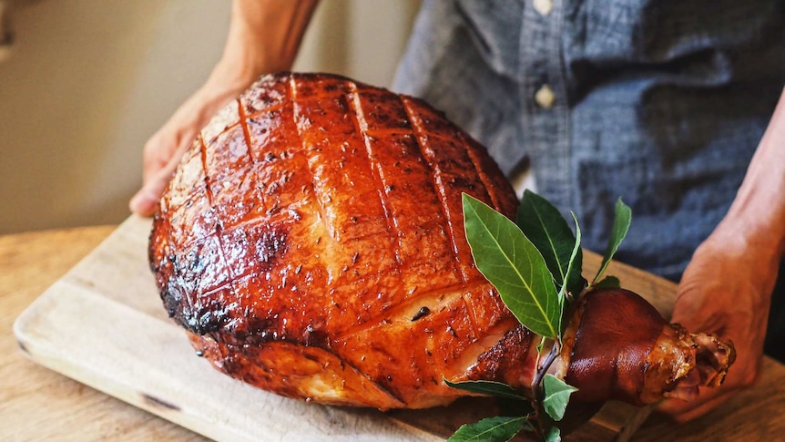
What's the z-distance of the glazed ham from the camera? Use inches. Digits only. 27.4
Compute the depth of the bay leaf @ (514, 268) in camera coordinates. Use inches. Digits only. 26.0
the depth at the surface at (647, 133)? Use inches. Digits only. 37.5
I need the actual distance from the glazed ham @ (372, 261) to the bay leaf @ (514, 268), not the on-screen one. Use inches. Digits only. 3.6
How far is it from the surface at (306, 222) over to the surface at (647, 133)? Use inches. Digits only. 14.5
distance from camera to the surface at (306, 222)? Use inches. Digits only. 28.1
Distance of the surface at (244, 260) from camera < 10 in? no
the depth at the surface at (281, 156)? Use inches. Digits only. 29.3
